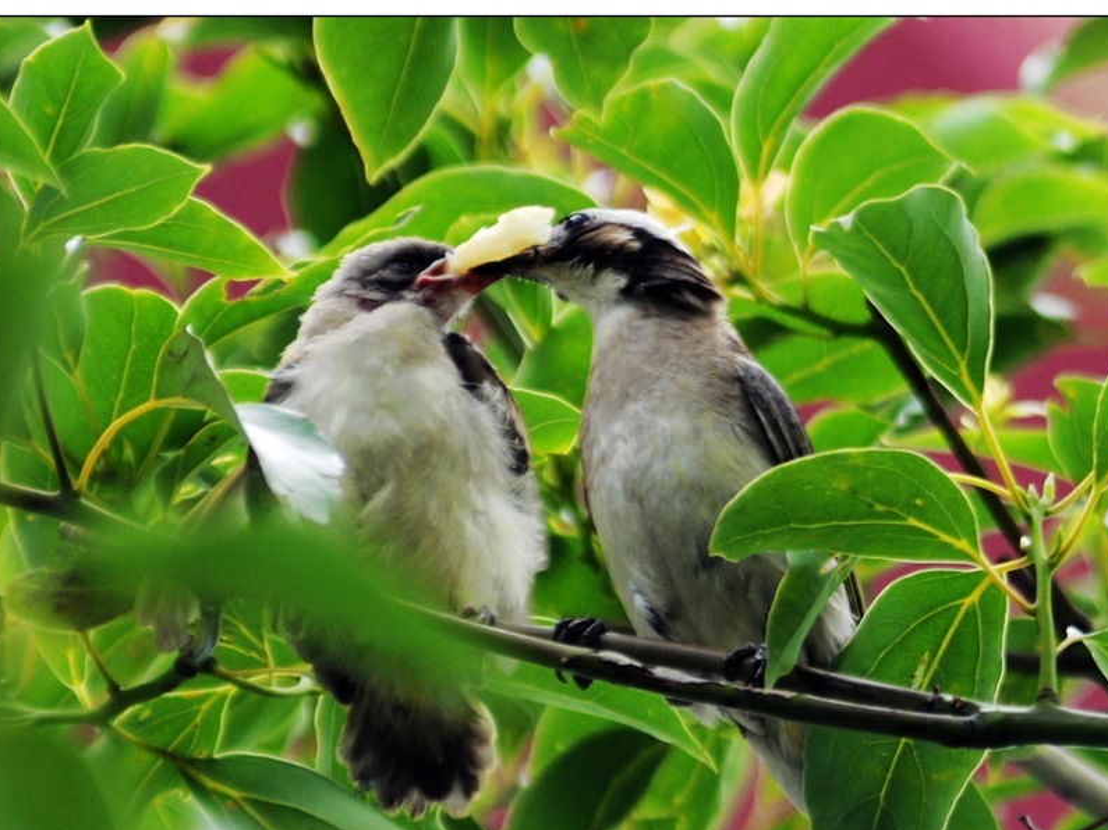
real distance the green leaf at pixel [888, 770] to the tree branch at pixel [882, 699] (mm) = 22
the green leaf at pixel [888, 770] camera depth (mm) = 425
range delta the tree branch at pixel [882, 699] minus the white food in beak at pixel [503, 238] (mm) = -88
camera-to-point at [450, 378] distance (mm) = 528
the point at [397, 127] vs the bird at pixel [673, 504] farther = bird at pixel [673, 504]
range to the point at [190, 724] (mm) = 467
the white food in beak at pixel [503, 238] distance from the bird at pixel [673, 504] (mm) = 79
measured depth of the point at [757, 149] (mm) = 490
